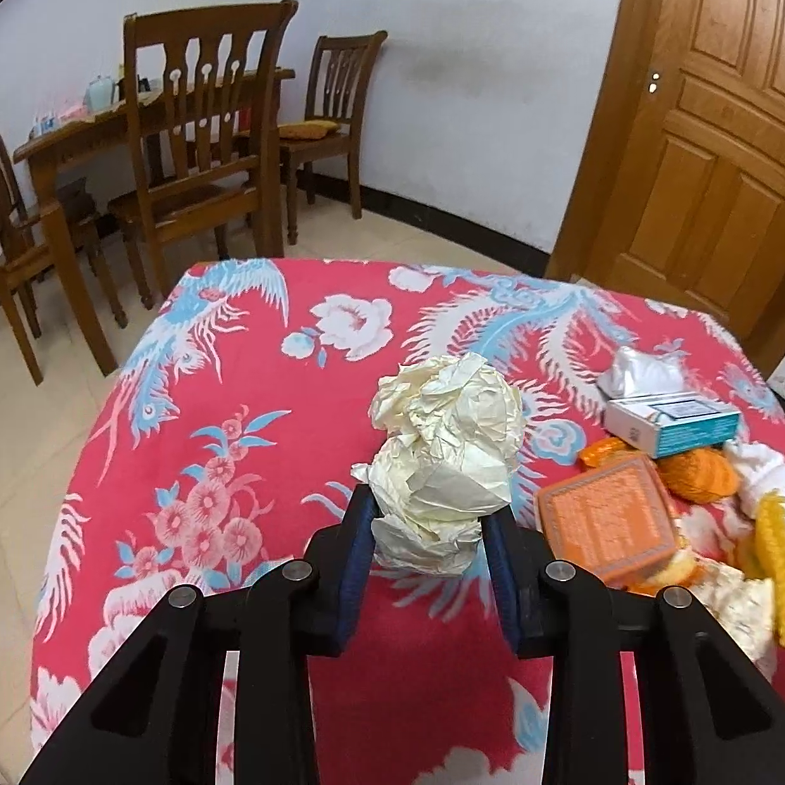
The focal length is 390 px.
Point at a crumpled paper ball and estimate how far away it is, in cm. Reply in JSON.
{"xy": [449, 450], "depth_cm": 10.3}
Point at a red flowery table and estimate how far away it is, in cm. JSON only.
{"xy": [221, 406], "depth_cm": 20.4}
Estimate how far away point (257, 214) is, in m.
0.945
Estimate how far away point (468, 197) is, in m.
1.481
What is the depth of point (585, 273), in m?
1.556
